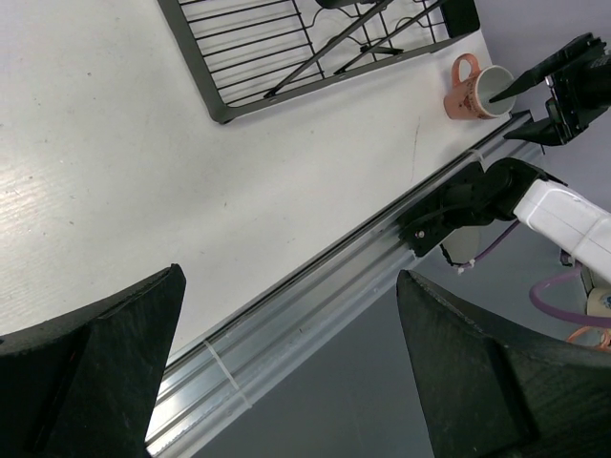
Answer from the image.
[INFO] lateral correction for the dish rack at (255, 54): Left
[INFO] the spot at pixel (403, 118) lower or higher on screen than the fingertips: Higher
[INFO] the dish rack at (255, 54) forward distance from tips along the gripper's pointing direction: 13.5 in
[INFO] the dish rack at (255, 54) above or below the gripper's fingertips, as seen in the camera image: Above
